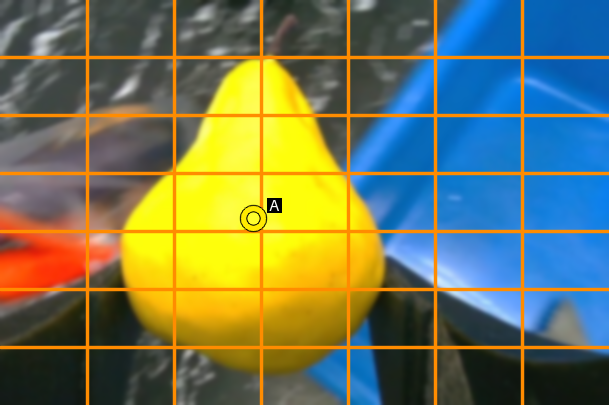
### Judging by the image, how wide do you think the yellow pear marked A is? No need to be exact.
~63 mm

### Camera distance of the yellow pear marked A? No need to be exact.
~102 mm

